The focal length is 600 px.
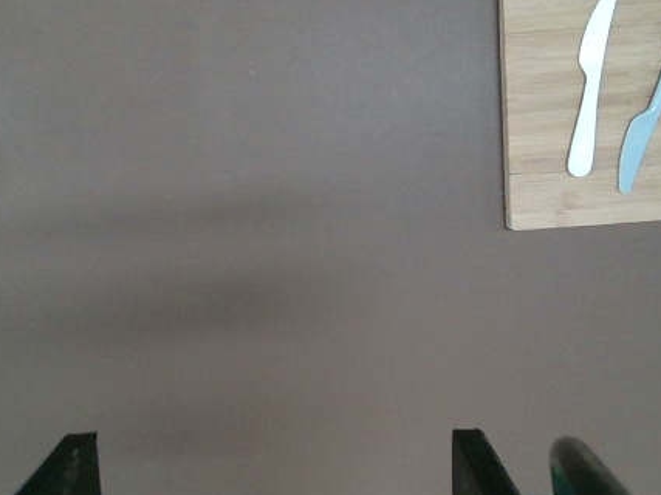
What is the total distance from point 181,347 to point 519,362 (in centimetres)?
35.0

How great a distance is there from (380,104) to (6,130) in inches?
14.59

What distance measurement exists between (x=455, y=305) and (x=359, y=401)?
0.142m

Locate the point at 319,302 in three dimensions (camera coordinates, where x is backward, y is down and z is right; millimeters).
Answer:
(-615, 55, -12)

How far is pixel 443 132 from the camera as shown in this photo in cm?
58.5

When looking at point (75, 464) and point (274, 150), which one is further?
point (274, 150)

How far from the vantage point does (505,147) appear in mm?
580

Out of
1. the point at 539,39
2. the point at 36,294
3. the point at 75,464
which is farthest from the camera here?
the point at 36,294

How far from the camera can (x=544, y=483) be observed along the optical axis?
0.653m

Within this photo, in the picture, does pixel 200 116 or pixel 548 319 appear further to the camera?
pixel 548 319

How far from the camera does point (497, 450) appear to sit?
0.648m

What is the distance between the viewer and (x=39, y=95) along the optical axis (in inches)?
22.57

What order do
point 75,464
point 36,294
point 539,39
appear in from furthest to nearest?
point 36,294
point 539,39
point 75,464

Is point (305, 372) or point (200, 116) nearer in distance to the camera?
point (200, 116)

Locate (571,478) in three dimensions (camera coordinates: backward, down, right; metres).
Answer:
(-0.116, 0.044, 0.046)

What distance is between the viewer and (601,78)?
567 millimetres

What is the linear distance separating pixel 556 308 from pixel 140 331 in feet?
1.406

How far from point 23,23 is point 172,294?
302 millimetres

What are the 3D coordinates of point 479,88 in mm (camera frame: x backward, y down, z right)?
(-578, -154, 144)

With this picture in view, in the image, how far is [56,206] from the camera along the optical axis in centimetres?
59.4

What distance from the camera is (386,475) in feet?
2.137

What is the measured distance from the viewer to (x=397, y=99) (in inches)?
22.79

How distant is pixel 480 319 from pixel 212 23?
0.397 metres
